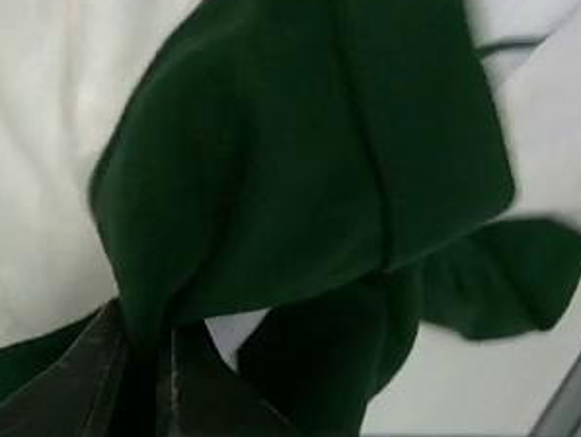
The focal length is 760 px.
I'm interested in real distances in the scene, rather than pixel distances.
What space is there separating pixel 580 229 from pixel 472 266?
33mm

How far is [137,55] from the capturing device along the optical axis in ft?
0.592

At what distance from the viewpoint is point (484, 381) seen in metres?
0.267

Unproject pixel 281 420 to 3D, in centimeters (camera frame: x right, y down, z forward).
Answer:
(-0.1, 2.4, 9.0)

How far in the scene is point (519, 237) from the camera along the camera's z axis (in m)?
0.227

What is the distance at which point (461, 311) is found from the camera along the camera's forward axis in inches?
9.21

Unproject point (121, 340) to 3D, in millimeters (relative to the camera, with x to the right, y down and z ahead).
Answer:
(-27, 20, 121)

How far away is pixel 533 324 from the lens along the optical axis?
0.234 metres

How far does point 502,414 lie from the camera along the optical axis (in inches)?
10.73

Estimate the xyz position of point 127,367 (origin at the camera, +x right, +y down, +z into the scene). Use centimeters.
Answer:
(-2.4, 2.2, 10.9)

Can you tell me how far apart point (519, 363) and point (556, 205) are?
69 mm

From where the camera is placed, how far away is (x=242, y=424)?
0.085 m

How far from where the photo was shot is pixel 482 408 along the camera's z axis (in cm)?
27.1

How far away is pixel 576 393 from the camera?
0.886 feet
